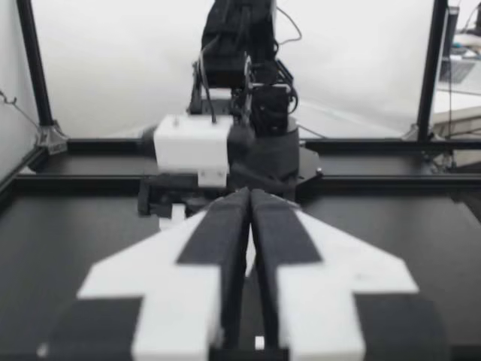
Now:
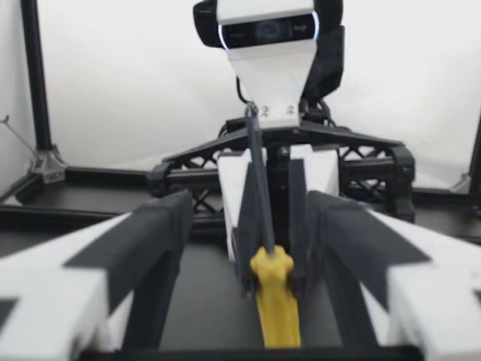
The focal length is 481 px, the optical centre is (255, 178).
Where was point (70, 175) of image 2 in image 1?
[71, 146]
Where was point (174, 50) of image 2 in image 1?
[155, 29]
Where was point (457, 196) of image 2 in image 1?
[408, 144]
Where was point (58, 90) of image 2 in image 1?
[53, 71]
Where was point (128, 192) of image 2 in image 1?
[124, 157]
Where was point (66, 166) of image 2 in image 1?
[67, 138]
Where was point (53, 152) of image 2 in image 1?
[55, 126]
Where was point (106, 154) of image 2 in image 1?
[101, 126]
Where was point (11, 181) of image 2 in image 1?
[22, 154]
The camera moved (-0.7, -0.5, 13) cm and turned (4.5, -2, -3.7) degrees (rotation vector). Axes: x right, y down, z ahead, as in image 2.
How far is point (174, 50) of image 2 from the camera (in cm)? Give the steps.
In image 1: (155, 29)
Lens distortion: small
With the camera's turn undone = (155, 29) rotated by (-4.5, 2, 3.7) degrees = (183, 65)
Disparity in y = 65 - 50 = 15 px
Pixels from centre = 65 - 178 = -113 px
Depth = (focal length * move down - pixels from centre * move ahead) / disparity = (481 * (-0.5) - (-113) * 13) / 15 = (-240.5 - (-1469)) / 15 = 1228.5 / 15 = 81.9 cm
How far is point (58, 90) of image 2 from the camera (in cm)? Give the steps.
In image 1: (53, 71)
Lens distortion: small
With the camera's turn undone = (53, 71) rotated by (-4.5, 2, 3.7) degrees = (81, 99)
Disparity in x = 81 - 58 = 23 px
Pixels from centre = 81 - 255 = -174 px
Depth = (focal length * move right - pixels from centre * move ahead) / disparity = (481 * (-0.7) - (-174) * 13) / 23 = (-336.7 - (-2262)) / 23 = 1925.3 / 23 = 83.7 cm
